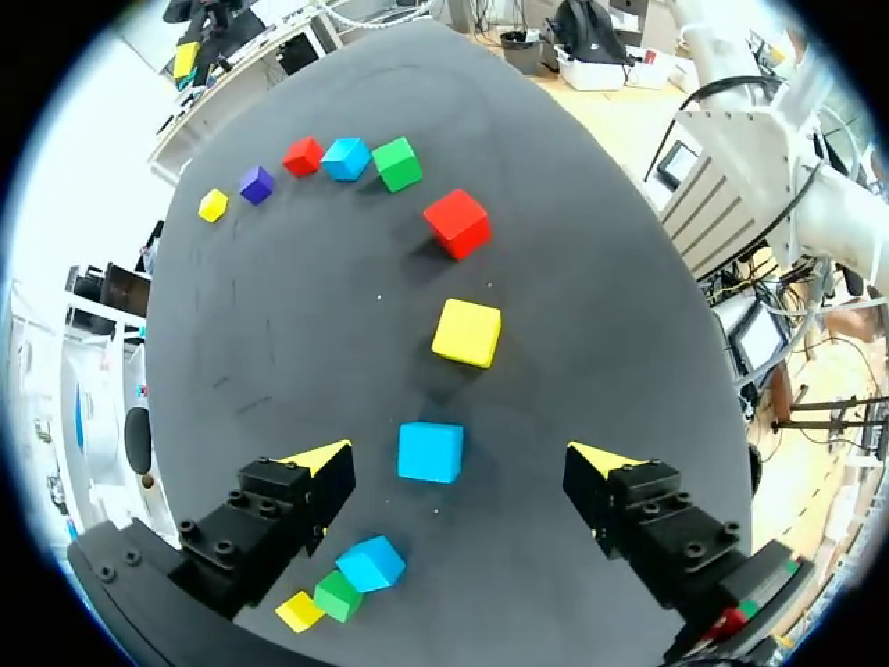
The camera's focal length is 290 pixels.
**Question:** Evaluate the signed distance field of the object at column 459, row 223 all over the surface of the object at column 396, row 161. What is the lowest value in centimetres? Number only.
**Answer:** 5.3

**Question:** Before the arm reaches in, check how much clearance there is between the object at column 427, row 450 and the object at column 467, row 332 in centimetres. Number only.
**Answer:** 3.3

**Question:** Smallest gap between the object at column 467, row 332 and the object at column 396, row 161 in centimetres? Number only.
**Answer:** 12.0

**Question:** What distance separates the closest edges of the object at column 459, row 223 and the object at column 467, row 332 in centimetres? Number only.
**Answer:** 3.5

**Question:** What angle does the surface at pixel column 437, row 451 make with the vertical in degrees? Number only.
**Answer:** 88

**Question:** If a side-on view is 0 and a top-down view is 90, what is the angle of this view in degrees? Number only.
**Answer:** 72

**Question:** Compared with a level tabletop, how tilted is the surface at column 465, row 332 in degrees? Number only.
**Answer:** 0

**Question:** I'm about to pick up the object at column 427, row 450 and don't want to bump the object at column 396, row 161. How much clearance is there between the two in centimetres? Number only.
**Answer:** 17.7

